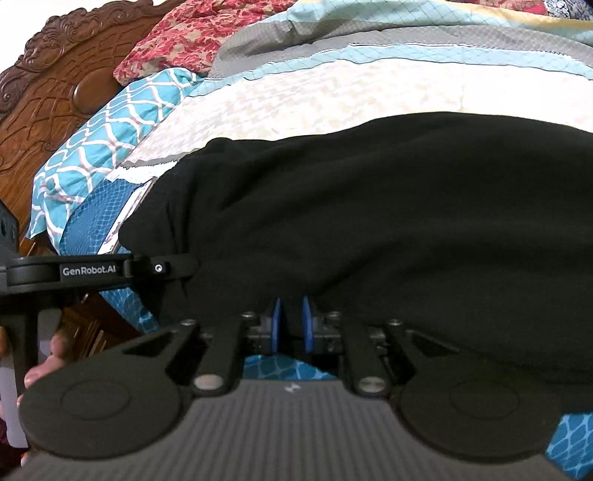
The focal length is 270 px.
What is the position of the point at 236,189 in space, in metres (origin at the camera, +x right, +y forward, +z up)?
(-0.044, 0.222, 0.040)

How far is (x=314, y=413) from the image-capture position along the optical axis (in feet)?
0.159

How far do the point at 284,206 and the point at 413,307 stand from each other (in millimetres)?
112

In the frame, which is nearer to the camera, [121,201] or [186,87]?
[121,201]

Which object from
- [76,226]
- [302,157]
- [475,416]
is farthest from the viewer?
[76,226]

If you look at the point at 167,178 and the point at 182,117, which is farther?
the point at 182,117

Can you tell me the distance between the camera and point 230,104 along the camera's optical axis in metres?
0.466

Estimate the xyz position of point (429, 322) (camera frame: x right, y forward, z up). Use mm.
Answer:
(67, 117, -40)

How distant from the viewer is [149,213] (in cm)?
24.5

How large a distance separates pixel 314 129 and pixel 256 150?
0.303 feet

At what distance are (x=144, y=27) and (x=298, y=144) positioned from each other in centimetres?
117.5

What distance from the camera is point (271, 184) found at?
21.7cm

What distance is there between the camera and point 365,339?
0.078 meters

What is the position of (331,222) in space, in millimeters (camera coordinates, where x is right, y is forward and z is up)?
(27, 180, 11)

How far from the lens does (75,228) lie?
1.502 ft

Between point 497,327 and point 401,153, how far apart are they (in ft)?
0.408

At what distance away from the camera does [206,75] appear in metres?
0.721

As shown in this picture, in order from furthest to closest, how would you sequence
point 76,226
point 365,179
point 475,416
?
point 76,226 → point 365,179 → point 475,416

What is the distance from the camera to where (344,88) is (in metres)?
0.336

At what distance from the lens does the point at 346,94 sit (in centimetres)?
32.3

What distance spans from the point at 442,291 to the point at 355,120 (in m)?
0.221

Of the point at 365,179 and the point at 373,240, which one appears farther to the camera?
the point at 365,179

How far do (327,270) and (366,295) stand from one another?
0.082 feet
